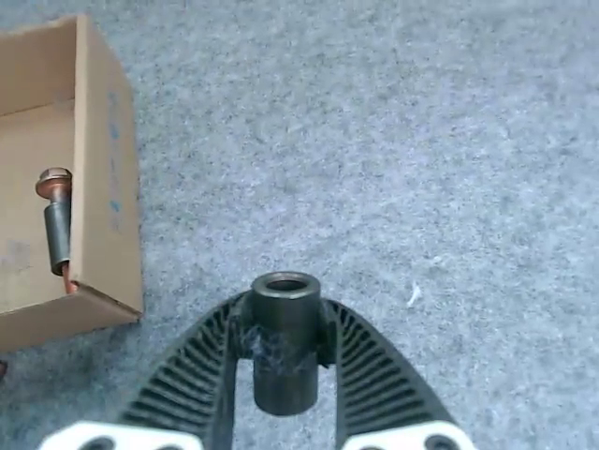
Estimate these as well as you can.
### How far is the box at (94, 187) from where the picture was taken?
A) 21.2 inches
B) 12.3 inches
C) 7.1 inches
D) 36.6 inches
C

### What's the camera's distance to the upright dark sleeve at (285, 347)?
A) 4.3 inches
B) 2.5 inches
A

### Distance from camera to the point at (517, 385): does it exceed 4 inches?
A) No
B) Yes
B

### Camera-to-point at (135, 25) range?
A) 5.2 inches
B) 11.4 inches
B

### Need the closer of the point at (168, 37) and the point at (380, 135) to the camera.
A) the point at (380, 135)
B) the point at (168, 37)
A

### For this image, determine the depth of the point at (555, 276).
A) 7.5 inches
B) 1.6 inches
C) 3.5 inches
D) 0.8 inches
A

